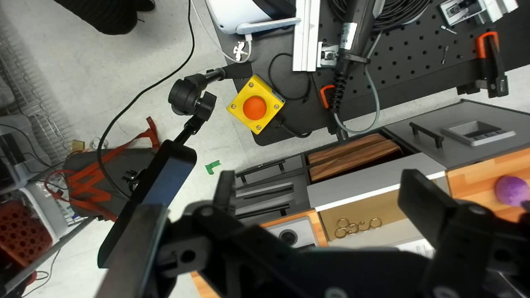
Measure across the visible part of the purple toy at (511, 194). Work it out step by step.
Real span ~ 7.2 cm
Endpoints: (511, 175), (511, 206)
Apparent span = 206 - 175 = 31 px
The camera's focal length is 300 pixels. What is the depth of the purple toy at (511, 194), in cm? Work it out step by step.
Depth = focal length * real span / apparent span = 300 * 7.2 / 31 = 69.7 cm
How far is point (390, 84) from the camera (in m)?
0.587
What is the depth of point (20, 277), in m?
1.114
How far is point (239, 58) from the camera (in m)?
0.572
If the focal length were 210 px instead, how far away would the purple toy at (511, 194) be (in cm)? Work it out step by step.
Depth = focal length * real span / apparent span = 210 * 7.2 / 31 = 48.8 cm
